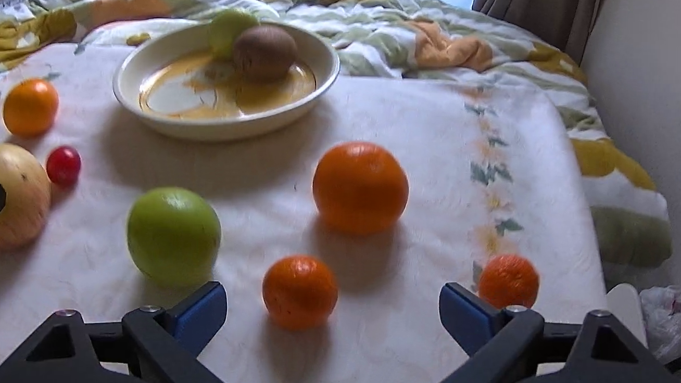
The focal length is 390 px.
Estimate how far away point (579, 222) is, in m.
0.244
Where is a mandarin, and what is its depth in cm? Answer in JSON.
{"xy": [508, 280], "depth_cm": 18.9}
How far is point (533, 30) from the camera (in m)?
1.193
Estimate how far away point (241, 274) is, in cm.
21.0
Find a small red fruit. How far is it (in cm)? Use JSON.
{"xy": [63, 165], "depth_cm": 23.1}
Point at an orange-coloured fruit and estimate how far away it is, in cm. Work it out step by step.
Pixel: (361, 187)
Edge pixels: (312, 188), (408, 188)
Apparent span = 408 - 312 = 96 px
Physical span ≈ 5.6 cm
Depth = focal length * physical span / apparent span = 390 * 5.6 / 96 = 22.8 cm
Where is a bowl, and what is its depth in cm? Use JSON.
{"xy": [152, 64], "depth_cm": 33.7}
